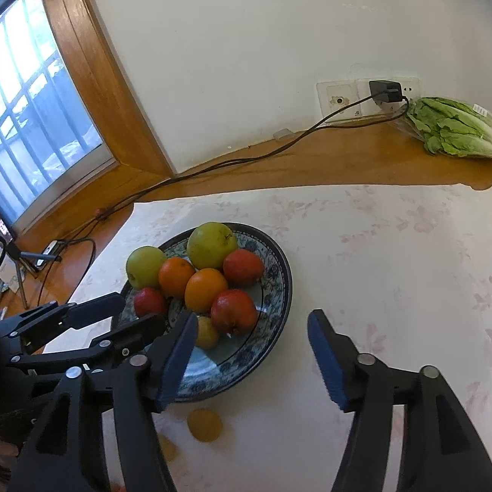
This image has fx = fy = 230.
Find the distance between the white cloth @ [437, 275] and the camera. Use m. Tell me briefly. It's about 0.145 m away.
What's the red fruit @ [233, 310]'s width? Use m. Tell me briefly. roughly 0.032 m
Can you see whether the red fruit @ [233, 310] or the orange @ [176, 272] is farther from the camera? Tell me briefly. The farther one is the orange.
